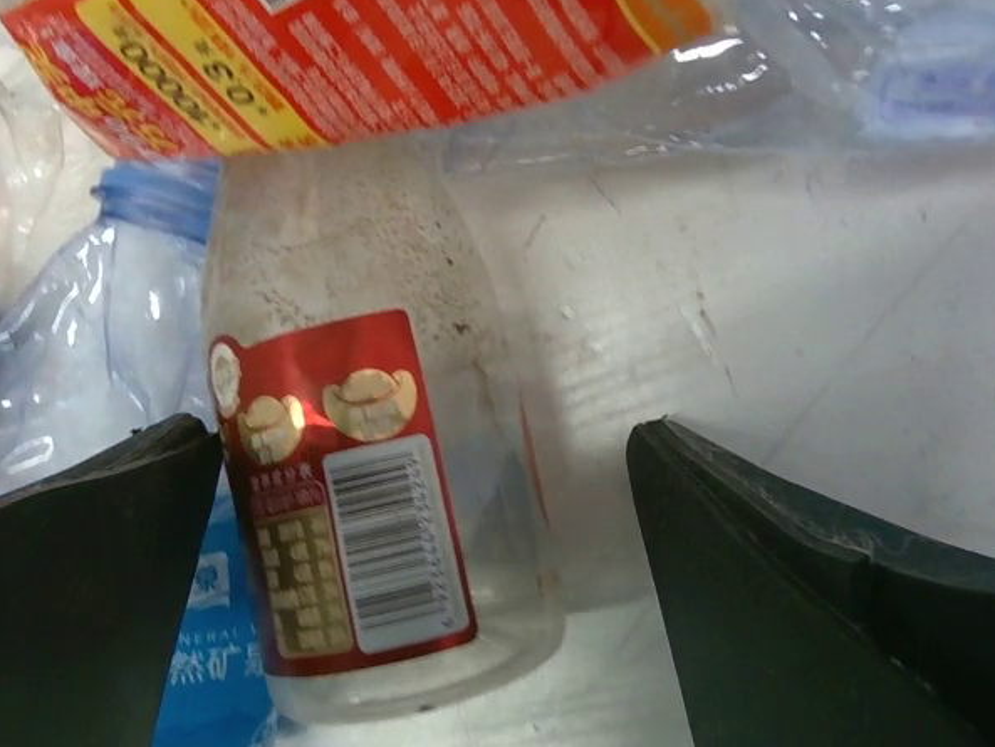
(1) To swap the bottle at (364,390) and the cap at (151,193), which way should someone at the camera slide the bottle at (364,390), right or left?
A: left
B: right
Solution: A
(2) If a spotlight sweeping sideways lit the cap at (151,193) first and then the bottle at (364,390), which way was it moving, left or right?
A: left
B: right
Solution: B
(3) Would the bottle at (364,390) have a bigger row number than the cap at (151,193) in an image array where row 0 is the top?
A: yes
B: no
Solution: A
